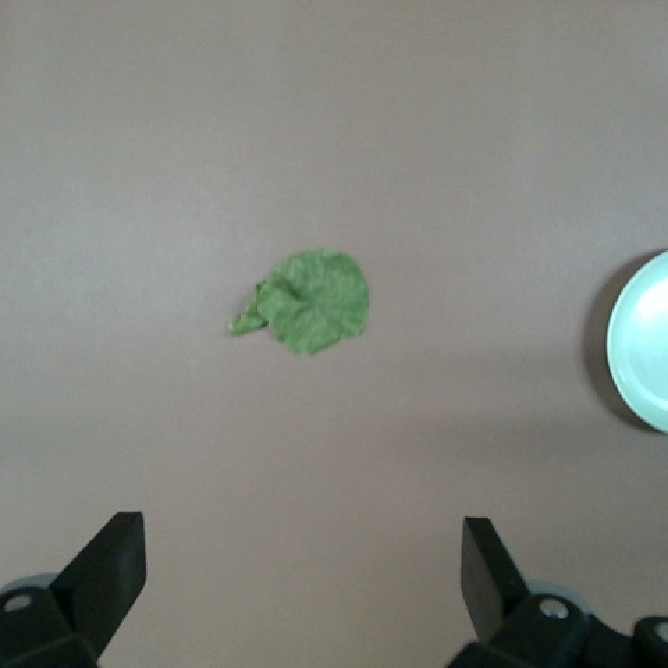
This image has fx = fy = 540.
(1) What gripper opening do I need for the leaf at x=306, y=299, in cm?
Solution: 11.8 cm.
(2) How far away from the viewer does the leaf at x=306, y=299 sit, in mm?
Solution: 558 mm.
